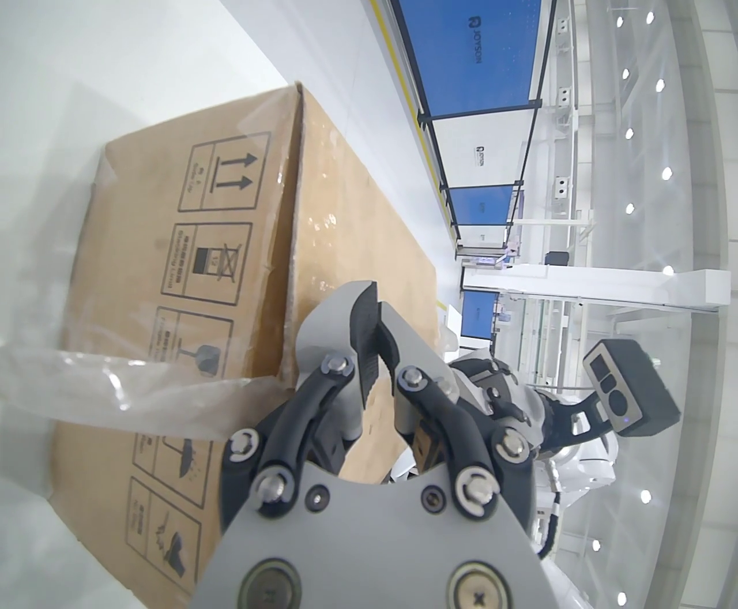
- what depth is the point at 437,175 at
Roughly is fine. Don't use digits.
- Three hundred sixty-four centimetres.
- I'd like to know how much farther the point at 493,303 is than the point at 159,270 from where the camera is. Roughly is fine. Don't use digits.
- Six hundred twenty-five centimetres.
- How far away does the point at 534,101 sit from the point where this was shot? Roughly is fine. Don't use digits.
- Two hundred thirty-one centimetres.
